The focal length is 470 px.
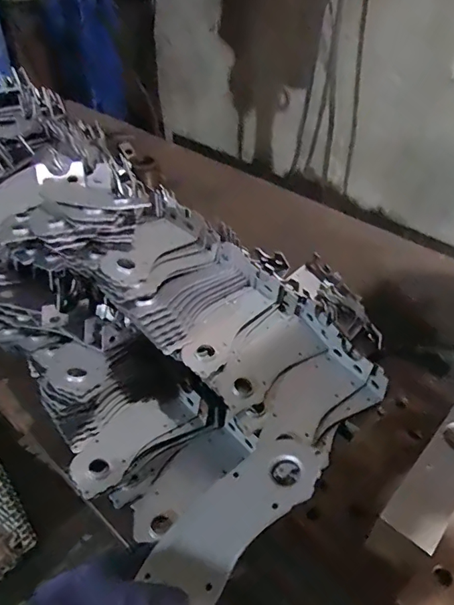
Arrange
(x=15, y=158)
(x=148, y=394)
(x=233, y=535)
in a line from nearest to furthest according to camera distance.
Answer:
(x=233, y=535) → (x=148, y=394) → (x=15, y=158)

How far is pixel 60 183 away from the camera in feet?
2.056

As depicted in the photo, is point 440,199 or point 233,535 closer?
point 233,535

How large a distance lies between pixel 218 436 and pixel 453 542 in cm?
27.8

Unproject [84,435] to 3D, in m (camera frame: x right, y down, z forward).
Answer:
(-0.167, 0.156, 0.536)

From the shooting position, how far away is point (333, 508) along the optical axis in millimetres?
434

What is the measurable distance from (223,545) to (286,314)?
352mm

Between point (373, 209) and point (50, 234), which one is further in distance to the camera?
point (373, 209)

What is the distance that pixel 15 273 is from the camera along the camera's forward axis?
68.4 centimetres

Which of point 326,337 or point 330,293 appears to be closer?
point 326,337

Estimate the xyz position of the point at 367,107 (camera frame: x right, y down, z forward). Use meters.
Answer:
(0.392, -0.544, 1.332)

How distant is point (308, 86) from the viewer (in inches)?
53.61

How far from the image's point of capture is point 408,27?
119.9cm

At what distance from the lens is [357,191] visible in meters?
1.421

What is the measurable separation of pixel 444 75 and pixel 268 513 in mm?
1249

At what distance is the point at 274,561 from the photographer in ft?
1.378

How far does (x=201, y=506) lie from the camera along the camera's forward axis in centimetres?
35.6

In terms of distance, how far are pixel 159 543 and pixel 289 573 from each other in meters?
0.149

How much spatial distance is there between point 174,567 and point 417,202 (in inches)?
50.48

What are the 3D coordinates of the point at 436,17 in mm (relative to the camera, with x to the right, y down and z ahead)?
(508, -694, 1165)

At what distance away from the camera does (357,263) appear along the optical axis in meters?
1.015

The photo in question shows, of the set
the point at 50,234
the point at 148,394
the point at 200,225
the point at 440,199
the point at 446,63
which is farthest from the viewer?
the point at 440,199

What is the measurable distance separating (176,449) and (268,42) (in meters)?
1.265
